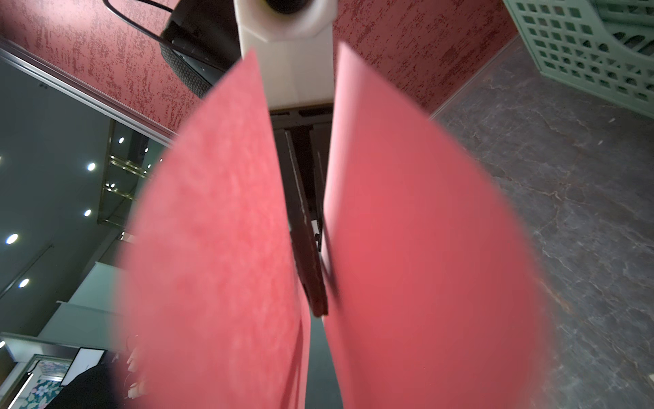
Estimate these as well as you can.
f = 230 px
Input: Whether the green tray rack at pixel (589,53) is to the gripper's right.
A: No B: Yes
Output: B
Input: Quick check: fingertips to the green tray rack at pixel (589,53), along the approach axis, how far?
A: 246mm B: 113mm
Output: A
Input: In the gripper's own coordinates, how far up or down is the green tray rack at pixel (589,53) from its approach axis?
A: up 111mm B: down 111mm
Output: A
